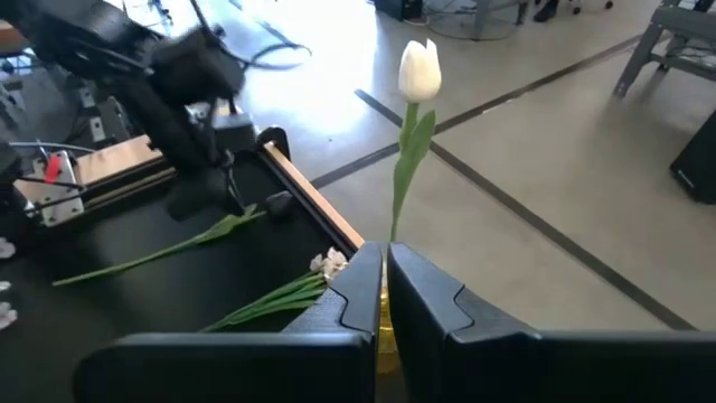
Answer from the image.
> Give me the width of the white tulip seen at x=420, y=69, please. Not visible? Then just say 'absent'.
Close to 32 mm.
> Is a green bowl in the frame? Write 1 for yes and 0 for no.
0
